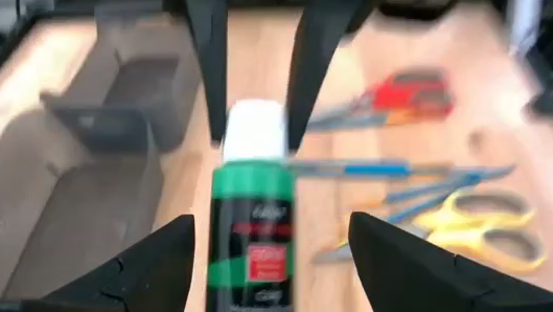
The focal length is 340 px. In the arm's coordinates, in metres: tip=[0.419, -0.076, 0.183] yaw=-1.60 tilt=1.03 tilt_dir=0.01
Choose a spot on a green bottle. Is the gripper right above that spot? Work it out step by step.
Green bottle: at (251, 245)
Spot straight below the gripper: (270, 227)
Error right in the image ≈ -0.007 m
Error up in the image ≈ -0.005 m
Image right, in the arm's axes = (cos(yaw), sin(yaw)) = (cos(-1.60), sin(-1.60)) = (-0.029, -1.000)
Image up, in the arm's axes = (-sin(yaw), cos(yaw)) = (1.000, -0.029)
Move = error right * image right + error up * image up = -0.007 * (-0.029, -1.000) + (-0.005) * (1.000, -0.029) = (-0.005, 0.007) m
Goal = tip + move = (0.419, -0.076) + (-0.005, 0.007) = (0.414, -0.069) m
Length of the move = sqrt((-0.005)^2 + 0.007^2) = 0.009 m
Lined up (within 0.02 m)? 0.009 < 0.02, so yes
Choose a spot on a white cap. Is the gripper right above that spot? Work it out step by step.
White cap: at (255, 135)
Spot straight below the gripper: (270, 227)
Error right in the image ≈ -0.004 m
Error up in the image ≈ 0.033 m
Image right, in the arm's axes = (cos(yaw), sin(yaw)) = (cos(-1.60), sin(-1.60)) = (-0.029, -1.000)
Image up, in the arm's axes = (-sin(yaw), cos(yaw)) = (1.000, -0.029)
Move = error right * image right + error up * image up = -0.004 * (-0.029, -1.000) + 0.033 * (1.000, -0.029) = (0.033, 0.003) m
Goal = tip + move = (0.419, -0.076) + (0.033, 0.003) = (0.452, -0.073) m
Length of the move = sqrt(0.033^2 + 0.003^2) = 0.033 m
Lined up (within 0.02 m)? 0.033 >= 0.02, so no
